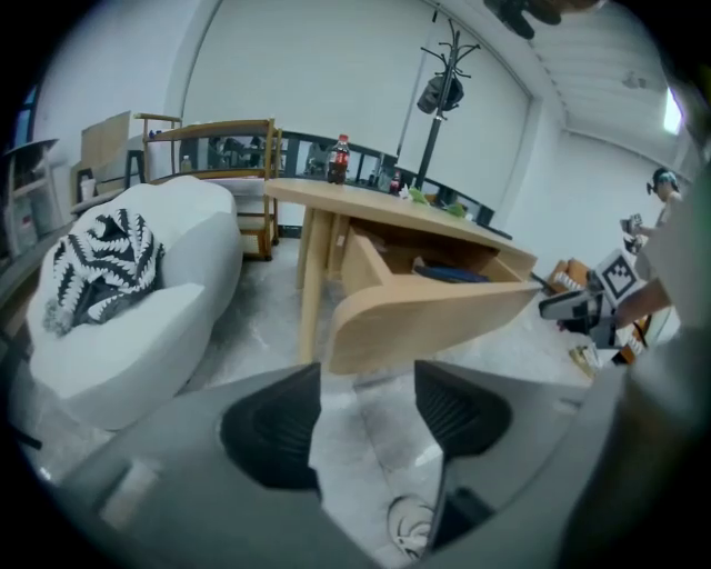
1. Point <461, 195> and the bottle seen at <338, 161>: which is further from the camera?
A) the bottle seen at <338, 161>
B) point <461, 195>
B
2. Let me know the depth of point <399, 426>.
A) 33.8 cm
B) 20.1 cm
A
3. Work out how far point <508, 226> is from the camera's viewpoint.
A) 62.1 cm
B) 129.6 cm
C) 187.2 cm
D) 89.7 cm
C
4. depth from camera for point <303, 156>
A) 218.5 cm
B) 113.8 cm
B
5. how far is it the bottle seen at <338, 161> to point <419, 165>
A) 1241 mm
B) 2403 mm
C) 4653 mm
A
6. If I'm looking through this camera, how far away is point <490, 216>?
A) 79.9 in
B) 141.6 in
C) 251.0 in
A
